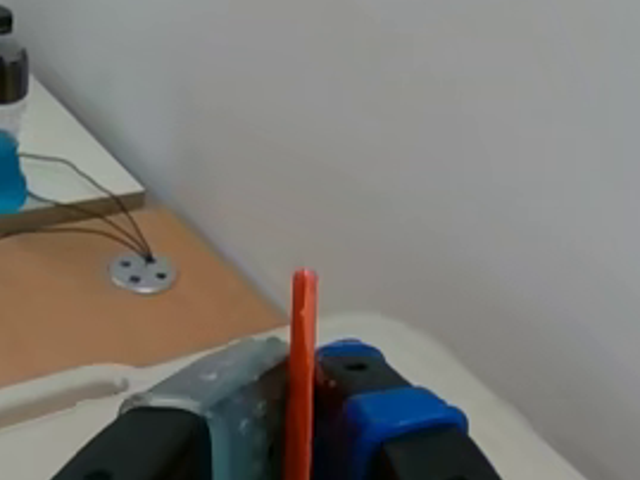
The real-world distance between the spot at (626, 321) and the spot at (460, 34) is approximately 26.7cm.
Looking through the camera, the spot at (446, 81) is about 78.8cm away.
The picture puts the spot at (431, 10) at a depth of 78.7cm.
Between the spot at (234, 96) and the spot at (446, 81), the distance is 31.2cm.
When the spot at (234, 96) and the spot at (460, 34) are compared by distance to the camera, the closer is the spot at (460, 34).
